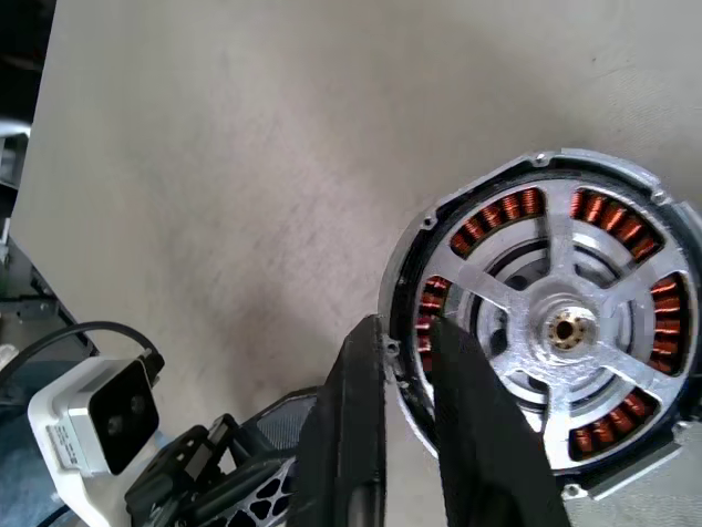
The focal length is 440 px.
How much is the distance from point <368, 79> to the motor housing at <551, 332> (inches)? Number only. 6.3
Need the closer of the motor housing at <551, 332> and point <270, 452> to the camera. motor housing at <551, 332>
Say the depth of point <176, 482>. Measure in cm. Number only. 18.3
